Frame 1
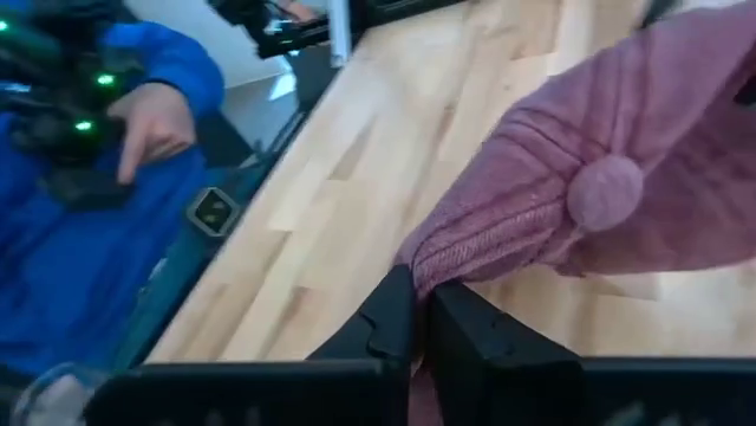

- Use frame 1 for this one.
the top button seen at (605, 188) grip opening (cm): 1.9
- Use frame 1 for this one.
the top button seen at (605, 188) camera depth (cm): 8.9
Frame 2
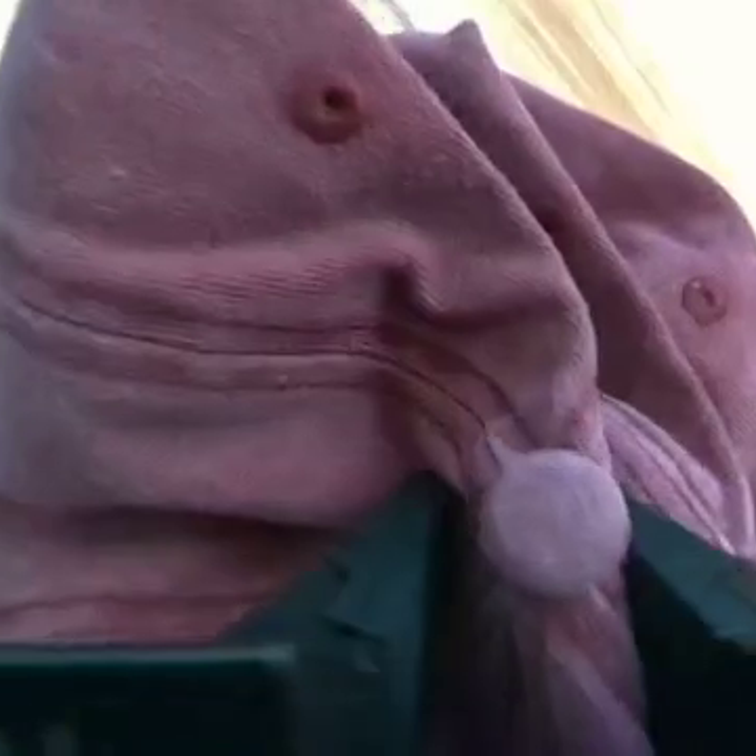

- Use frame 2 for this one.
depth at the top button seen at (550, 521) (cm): 7.6
